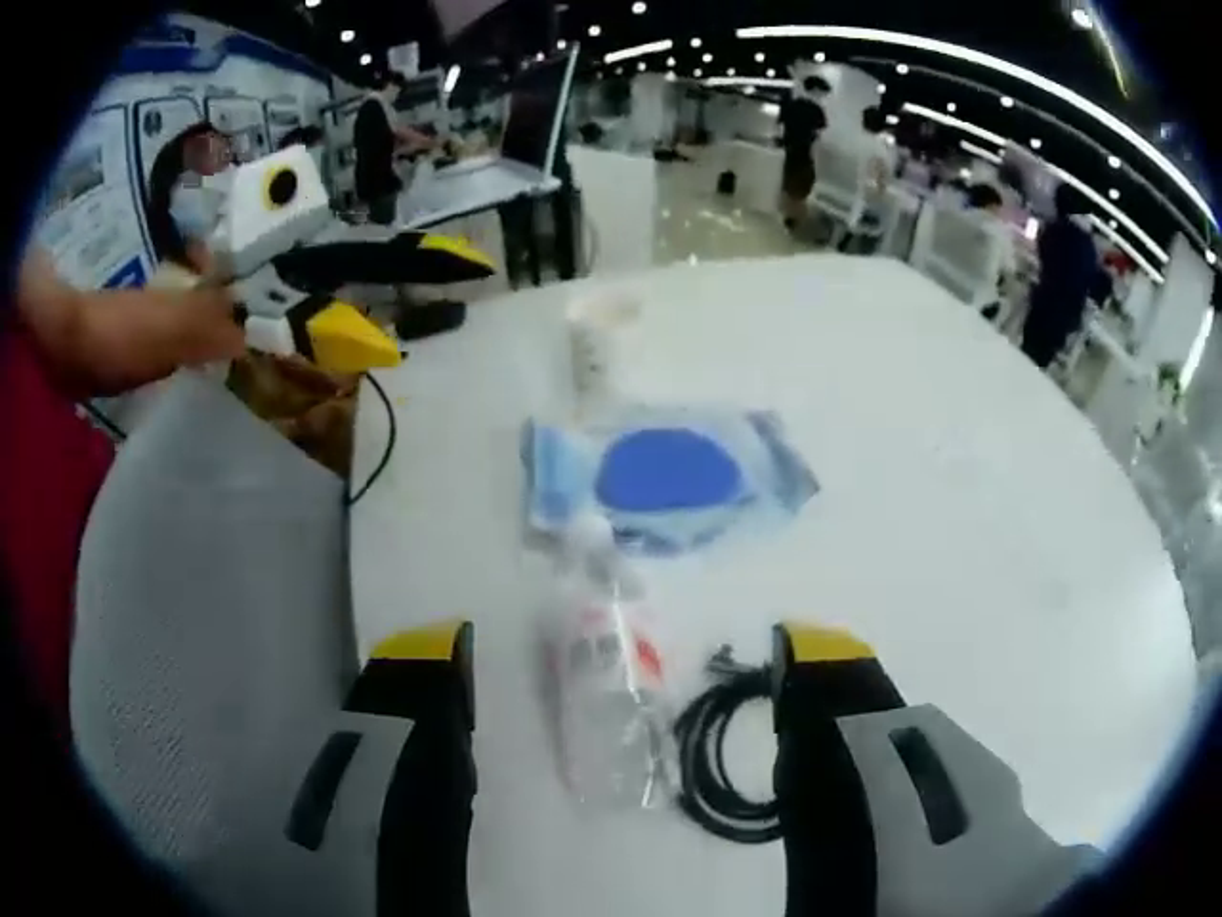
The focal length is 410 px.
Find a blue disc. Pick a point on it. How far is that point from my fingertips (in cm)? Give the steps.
Where the fingertips would meet: pixel (653, 616), depth ≈ 12.8 cm
Blue disc: pixel (659, 469), depth ≈ 31.6 cm
Forward = object depth - fingertip depth = 31.6 - 12.8 = 18.8 cm
Right of the fingertips ≈ 2.0 cm
Down from the fingertips ≈ -4.1 cm
Distance = √(forward² + right² + down²) = √(18.8² + 2.0² + (-4.1)²) = 19.3 cm
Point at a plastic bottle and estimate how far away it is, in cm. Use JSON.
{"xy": [617, 740], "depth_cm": 15.3}
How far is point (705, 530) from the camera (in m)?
0.284
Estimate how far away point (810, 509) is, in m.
0.299
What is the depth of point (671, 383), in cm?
40.3
